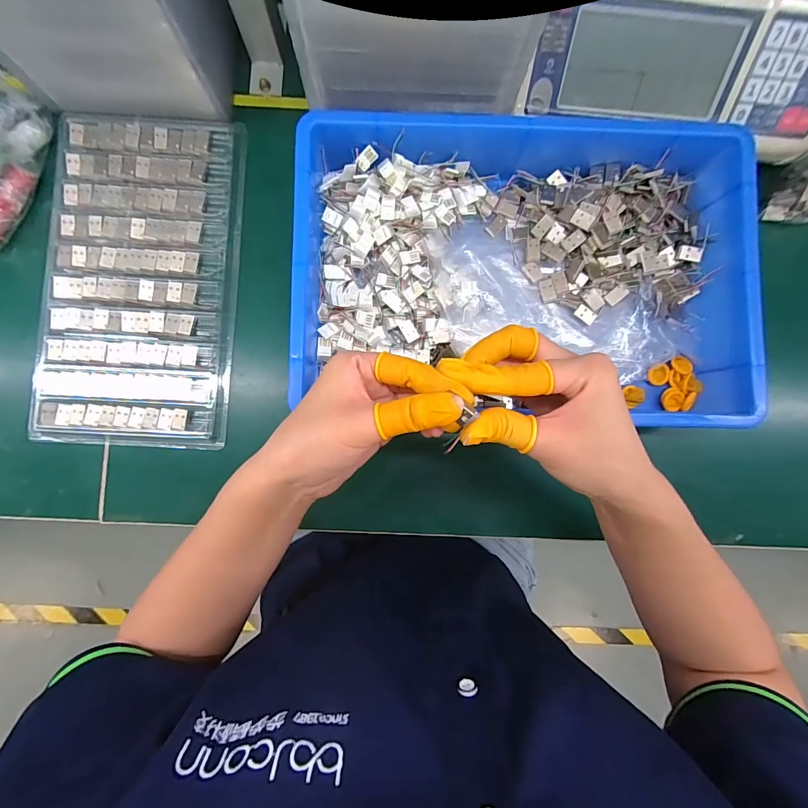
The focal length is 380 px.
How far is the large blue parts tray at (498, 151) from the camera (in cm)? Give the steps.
Opposite edges: (290, 262), (761, 280)
Actual size ~ 39.9 cm
Apparent size = sqrt((761 - 290)**2 + (280 - 262)**2) = 471 px
Distance from the camera = focal length * actual size / apparent size = 380 * 39.9 / 471 = 32.2 cm
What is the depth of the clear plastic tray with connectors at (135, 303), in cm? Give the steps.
Opposite edges: (150, 119), (125, 445)
Actual size ~ 28.7 cm
Apparent size = sqrt((150 - 125)**2 + (445 - 119)**2) = 327 px
Distance from the camera = focal length * actual size / apparent size = 380 * 28.7 / 327 = 33.4 cm
